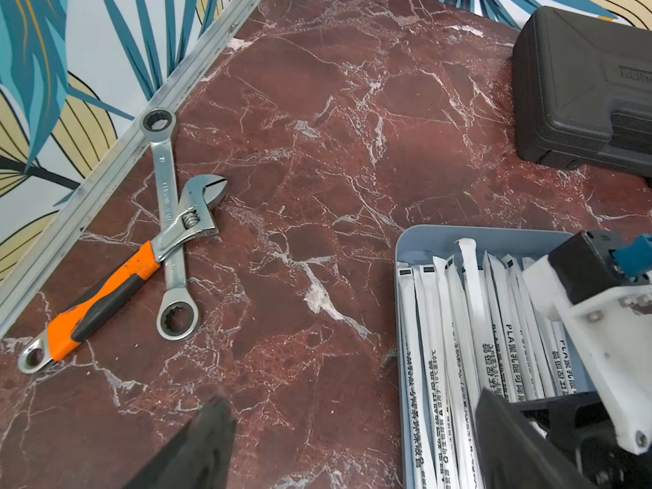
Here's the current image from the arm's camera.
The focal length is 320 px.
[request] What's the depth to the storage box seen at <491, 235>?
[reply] 11.1 inches.
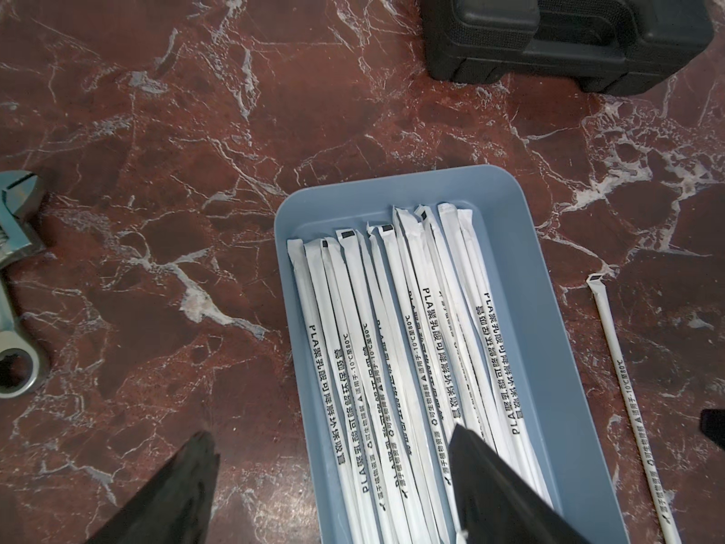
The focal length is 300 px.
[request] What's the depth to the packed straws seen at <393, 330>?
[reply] 9.1 inches.
